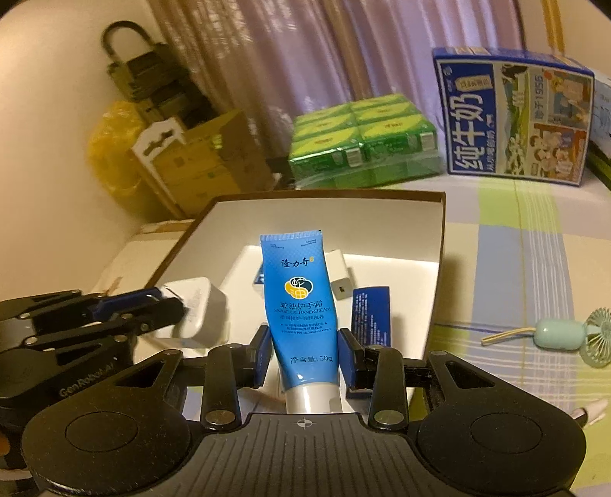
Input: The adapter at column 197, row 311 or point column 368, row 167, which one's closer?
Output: the adapter at column 197, row 311
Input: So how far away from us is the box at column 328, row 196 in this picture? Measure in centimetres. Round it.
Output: 36cm
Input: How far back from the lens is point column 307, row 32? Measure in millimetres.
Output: 1155mm
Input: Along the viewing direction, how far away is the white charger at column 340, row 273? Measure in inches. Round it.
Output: 14in
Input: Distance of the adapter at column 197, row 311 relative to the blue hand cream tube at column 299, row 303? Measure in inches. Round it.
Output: 3in
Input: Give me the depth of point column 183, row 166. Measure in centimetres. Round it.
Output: 111cm
